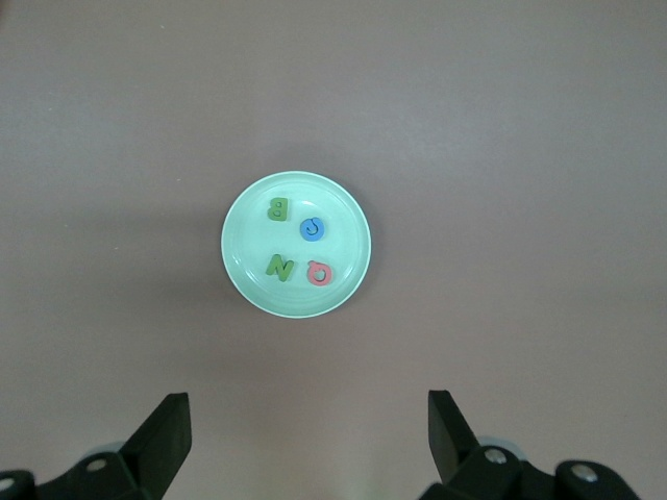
Straight-line distance, the point at (50, 105) to the point at (347, 440), in cm? A rough figure will do. Digits only.

63

Estimate how far the point at (519, 172) lies from the point at (249, 241) in the physical scene. Measure in cm. A rough figure will do. Digits only.

38

Out of the point at (564, 250) and the point at (493, 448), which one is the farther away?

point at (564, 250)

If you stretched a string from the point at (564, 250) straight to the point at (493, 448), how long would it be, in cm? A rough figure will do. Digits only.

53

Report the depth value at the point at (347, 440). Measure in cm. A rough figure will do. Digits only.

62

Guess how far the point at (50, 105) is from the lens. Measure in cm. A rough figure will do. Digits only.

52

distance camera the point at (249, 241)
Measure in cm. A rough figure will do. Digits only.

55

